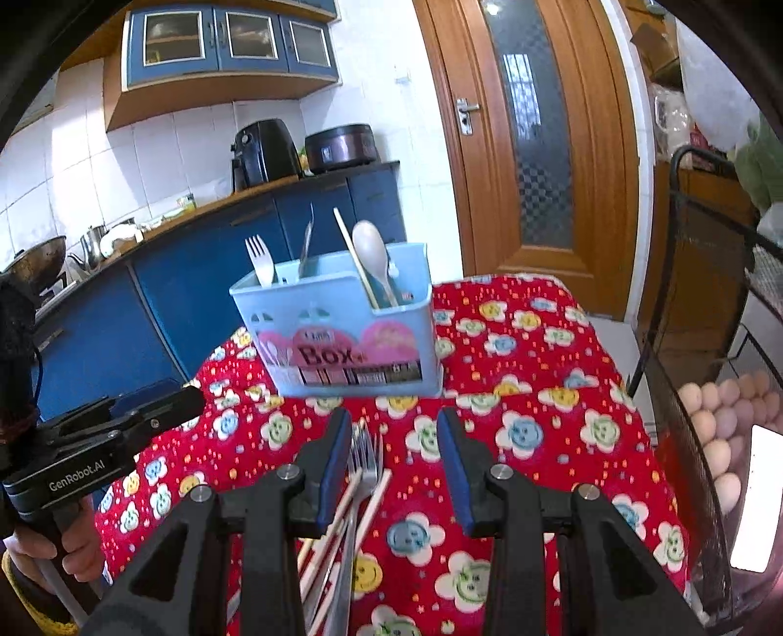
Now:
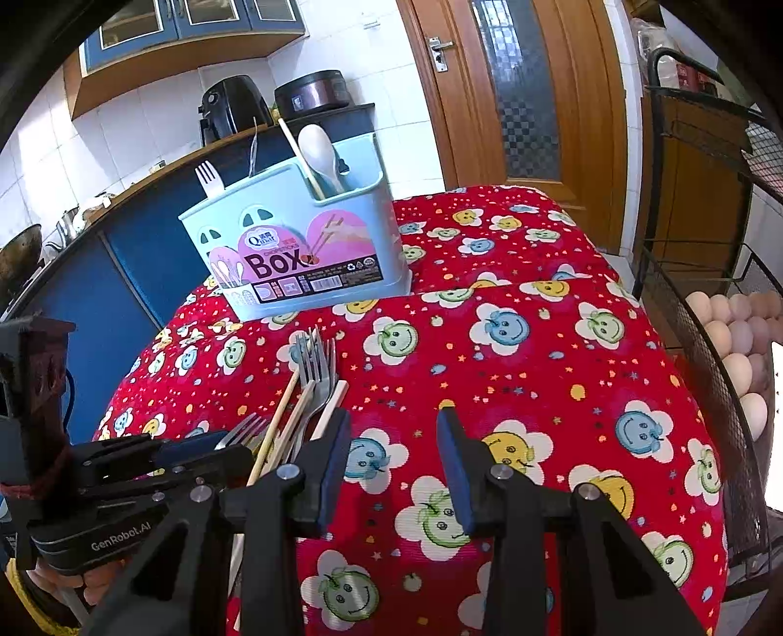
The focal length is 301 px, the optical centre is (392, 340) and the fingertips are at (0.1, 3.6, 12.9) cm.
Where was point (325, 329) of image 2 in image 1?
[369, 420]
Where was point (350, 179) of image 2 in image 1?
[399, 283]
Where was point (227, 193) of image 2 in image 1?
[286, 286]
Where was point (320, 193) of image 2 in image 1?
[374, 299]
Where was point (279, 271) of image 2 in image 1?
[329, 362]
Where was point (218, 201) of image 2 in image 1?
[275, 291]
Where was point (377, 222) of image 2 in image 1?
[424, 334]
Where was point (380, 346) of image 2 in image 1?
[420, 443]
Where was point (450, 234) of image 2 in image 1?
[477, 329]
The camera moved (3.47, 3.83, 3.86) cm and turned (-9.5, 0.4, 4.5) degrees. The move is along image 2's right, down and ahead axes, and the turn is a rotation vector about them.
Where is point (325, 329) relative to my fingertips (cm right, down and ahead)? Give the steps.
Same point in image 1: (369, 420)
Lens distortion: small
Corrected for the turn = (369, 420) rotated by (9.5, -0.4, -4.5) degrees = (372, 370)
Shift in x = 372 − 325 = 47 px
Pixels from centre = 372 − 392 = -20 px
Depth = (focal length × move right − pixels from centre × move ahead) / shift = (301 × 3.47 − (-20) × 3.86) / 47 = (1044.47 − (-77.2)) / 47 = 1121.67 / 47 = 23.9 cm
Right of the camera = (x − centre x) × depth / focal length = (325 − 392) × 23.9 / 301 = -5.3 cm
Down from the camera = (y − centre y) × depth / focal length = (329 − 340) × 23.9 / 301 = -0.9 cm
From the fingertips = (right, down, depth) − fingertips = (-5.3, -0.9, 23.9) − (0.1, 3.6, 12.9) = (-5.4, -4.5, 11.0) cm
If I closed now, would that point be between the fingertips? no
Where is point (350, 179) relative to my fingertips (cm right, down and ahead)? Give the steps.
Same point in image 1: (399, 283)
Lens distortion: too large to triangulate
Depth by eye ≈ 23.1 cm
Right of the camera ≈ -3.6 cm
Down from the camera ≈ -13.8 cm
From the fingertips = (right, down, depth) − fingertips = (-3.6, -13.8, 23.1) − (0.1, 3.6, 12.9) = (-3.7, -17.4, 10.2) cm
If I closed now, would that point be between the fingertips? no
